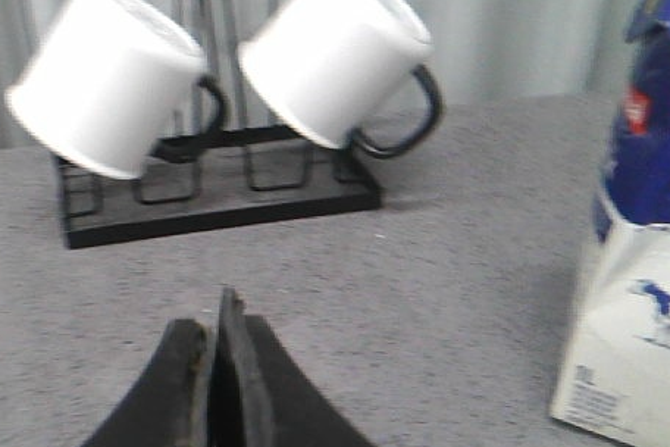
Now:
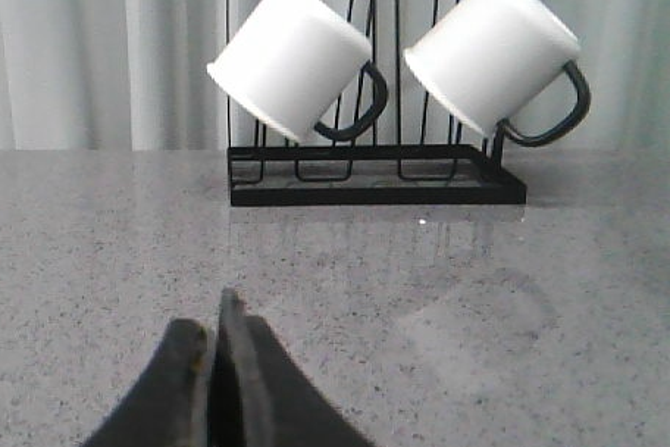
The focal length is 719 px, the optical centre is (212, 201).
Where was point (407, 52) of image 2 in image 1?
[245, 55]
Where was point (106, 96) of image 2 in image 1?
out of view
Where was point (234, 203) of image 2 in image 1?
[66, 243]
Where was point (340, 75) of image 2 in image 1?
[169, 101]
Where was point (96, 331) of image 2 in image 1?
out of view
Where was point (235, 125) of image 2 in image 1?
hidden
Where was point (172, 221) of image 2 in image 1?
out of view
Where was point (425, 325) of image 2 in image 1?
hidden
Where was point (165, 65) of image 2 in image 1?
out of view
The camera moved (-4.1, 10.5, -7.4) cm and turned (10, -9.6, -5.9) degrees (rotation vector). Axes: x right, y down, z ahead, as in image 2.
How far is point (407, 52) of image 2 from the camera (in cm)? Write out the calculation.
Same point in image 1: (245, 55)
Lens distortion: small
Without the rotation = (245, 55) rotated by (-10, 9.6, 5.9) degrees = (375, 191)
Disparity in y = 191 - 52 = 139 px
Pixels from centre = 191 - 201 = -10 px
Depth = (focal length * move down - pixels from centre * move ahead) / disparity = (719 * 10.5 - (-10) * (-7.4)) / 139 = (7549.5 - 74) / 139 = 7475.5 / 139 = 53.8 cm
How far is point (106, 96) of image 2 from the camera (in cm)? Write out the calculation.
Same point in image 1: out of view, so can't triangulate
Estimated depth ~ 73.1 cm
